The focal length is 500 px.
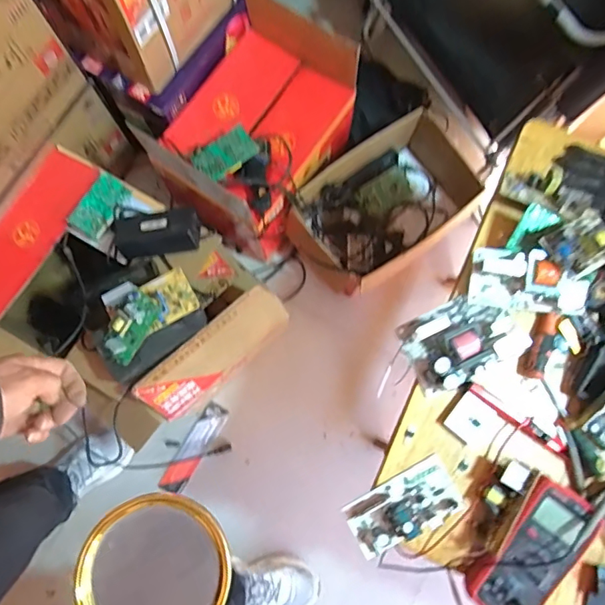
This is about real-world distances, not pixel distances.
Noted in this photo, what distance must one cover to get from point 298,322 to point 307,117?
1.632ft

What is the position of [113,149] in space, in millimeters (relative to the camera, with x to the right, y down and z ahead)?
(-468, -379, 1239)

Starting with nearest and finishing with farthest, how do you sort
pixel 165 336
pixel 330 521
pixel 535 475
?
pixel 535 475 → pixel 165 336 → pixel 330 521

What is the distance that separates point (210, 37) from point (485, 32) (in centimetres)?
56.4

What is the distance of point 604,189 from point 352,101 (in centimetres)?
55.6

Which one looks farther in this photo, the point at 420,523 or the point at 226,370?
the point at 226,370

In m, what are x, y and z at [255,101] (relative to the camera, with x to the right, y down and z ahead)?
(-0.102, -0.438, 1.091)

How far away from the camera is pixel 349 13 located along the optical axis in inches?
54.37

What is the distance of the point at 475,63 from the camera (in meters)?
1.06

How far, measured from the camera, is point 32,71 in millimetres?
906

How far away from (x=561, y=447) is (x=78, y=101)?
109.4cm

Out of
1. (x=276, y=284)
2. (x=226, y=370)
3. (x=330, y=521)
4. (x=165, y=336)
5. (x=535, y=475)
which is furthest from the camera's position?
(x=276, y=284)

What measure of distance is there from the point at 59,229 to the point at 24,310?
1.143 ft

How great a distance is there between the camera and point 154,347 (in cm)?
88.8

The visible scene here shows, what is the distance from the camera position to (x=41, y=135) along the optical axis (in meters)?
1.01

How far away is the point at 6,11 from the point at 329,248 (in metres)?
0.76

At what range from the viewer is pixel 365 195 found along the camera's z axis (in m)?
1.26

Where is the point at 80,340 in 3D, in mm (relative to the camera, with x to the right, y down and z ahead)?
(-422, 73, 952)

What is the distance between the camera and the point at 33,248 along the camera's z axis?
39.19 inches

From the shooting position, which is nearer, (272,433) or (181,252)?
(181,252)

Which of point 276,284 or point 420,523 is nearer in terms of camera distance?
point 420,523

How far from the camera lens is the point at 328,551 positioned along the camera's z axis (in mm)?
1147

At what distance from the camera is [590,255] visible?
2.185 ft
